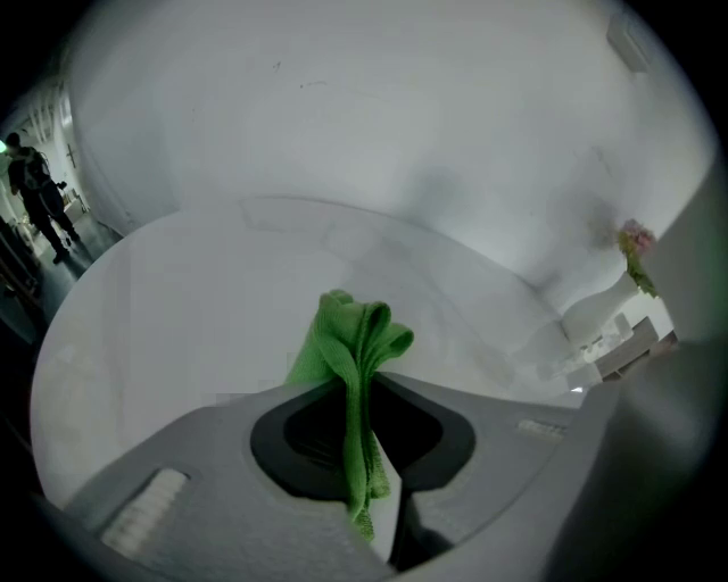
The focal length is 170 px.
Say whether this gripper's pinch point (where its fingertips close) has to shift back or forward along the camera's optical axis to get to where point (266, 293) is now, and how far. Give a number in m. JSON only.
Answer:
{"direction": "forward", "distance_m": 0.031}

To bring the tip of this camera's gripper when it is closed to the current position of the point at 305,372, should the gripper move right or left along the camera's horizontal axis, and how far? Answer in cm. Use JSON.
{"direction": "left", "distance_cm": 4.5}

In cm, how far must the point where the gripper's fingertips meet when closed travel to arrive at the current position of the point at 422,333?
7.2

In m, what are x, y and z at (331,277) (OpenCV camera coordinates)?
(-0.029, -0.011, 0.171)

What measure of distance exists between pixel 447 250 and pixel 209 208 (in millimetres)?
384

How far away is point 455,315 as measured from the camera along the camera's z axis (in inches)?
7.27

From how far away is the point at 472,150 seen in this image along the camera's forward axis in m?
0.19

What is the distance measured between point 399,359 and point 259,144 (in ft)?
1.39

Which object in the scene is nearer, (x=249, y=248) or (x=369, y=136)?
(x=249, y=248)

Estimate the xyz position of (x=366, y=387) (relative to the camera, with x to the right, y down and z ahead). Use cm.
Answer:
(0.4, 6.0, 9.5)

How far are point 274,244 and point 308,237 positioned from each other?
0.139 ft

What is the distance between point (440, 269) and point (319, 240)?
0.17 meters

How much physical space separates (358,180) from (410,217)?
0.377ft

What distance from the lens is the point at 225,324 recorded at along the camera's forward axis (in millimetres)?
115

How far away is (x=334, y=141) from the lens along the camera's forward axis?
231mm

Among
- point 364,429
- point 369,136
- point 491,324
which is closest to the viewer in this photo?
point 364,429

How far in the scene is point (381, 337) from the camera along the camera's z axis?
0.357 ft

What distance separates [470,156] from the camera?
0.653 ft

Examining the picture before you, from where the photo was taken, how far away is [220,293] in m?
0.13

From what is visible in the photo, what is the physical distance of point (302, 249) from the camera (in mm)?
185

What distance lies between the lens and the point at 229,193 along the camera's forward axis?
33.4 centimetres

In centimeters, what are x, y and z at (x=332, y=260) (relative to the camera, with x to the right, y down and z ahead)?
(-3.0, -3.0, 18.6)

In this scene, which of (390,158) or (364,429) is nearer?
(364,429)

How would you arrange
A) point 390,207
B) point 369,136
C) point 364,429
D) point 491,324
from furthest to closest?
point 390,207, point 369,136, point 491,324, point 364,429

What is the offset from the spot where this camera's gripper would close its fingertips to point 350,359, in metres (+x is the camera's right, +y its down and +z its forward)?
(-0.013, -0.010, -0.010)

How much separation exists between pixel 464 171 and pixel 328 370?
0.33 metres

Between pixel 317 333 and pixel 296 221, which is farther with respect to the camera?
pixel 296 221
